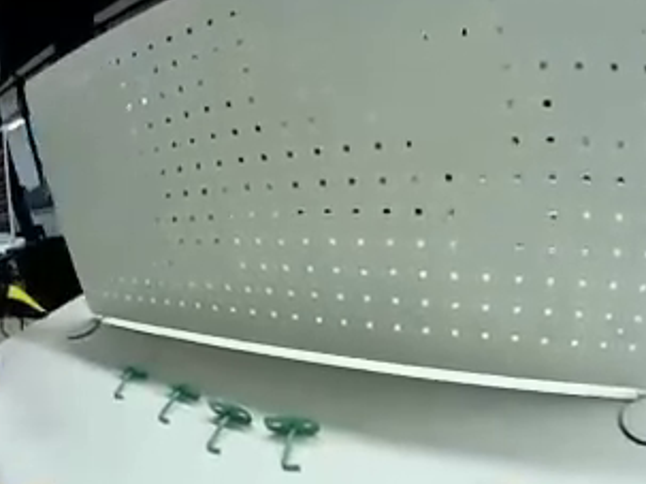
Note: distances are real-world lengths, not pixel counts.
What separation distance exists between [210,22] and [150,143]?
0.480 feet

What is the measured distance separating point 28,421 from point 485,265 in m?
0.472

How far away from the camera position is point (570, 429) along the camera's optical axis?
0.292m

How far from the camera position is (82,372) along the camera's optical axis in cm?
47.2

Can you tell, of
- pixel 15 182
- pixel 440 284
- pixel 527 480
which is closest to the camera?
pixel 527 480

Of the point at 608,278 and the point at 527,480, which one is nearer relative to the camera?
the point at 527,480

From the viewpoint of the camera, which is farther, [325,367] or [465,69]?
[325,367]

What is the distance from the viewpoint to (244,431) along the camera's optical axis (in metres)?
0.351

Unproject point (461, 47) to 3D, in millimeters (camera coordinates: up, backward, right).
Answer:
(135, -284, 99)

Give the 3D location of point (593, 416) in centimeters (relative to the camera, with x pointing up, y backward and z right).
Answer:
(-13.1, -29.7, 22.4)

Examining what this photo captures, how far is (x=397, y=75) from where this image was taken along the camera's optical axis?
1.022 ft

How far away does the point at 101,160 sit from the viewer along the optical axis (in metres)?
0.482

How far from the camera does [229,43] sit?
1.172 feet

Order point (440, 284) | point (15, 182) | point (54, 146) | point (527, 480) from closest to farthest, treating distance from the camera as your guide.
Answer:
point (527, 480), point (440, 284), point (54, 146), point (15, 182)

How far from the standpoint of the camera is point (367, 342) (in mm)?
405

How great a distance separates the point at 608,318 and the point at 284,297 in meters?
0.294

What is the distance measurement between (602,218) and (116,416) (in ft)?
1.498

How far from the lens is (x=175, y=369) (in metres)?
0.460

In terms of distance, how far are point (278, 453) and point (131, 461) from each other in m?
0.127

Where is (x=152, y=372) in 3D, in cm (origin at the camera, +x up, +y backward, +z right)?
(-14.3, -45.9, -18.7)

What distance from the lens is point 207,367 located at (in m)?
0.455

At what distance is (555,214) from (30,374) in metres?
0.606

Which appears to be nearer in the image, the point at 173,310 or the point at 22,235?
the point at 173,310
